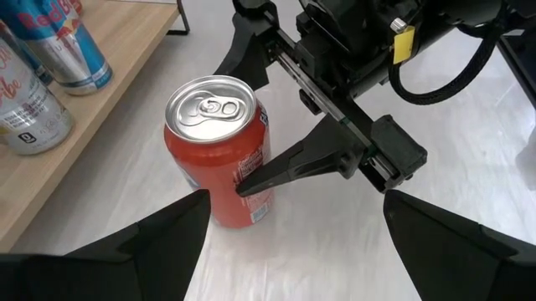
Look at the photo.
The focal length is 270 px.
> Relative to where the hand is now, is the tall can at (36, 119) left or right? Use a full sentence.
Aligning the TCP with the tall can at (36, 119) requires a shift to the left.
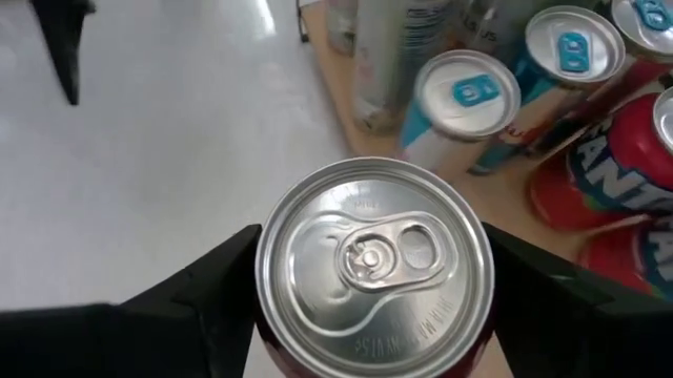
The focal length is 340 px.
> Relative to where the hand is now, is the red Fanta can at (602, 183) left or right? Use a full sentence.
Aligning the TCP with the red Fanta can at (602, 183) requires a shift to the right.
